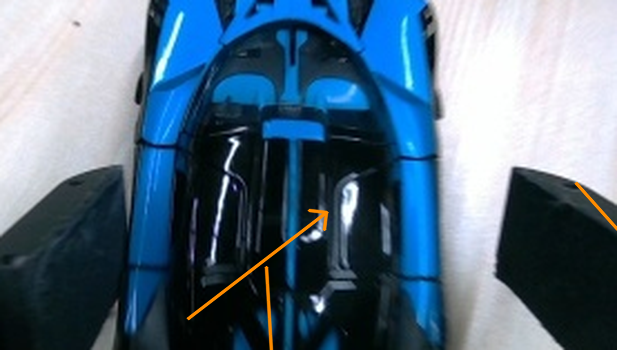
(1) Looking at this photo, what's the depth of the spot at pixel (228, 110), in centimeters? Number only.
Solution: 8.5
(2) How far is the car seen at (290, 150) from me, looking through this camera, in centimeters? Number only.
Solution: 7.8
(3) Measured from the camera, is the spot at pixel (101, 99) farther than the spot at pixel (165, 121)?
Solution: Yes.
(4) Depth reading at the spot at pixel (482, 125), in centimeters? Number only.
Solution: 13.2
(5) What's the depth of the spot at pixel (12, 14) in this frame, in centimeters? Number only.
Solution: 12.8
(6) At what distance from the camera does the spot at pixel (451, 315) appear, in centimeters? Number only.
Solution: 11.8
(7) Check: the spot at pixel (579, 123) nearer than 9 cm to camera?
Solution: No.
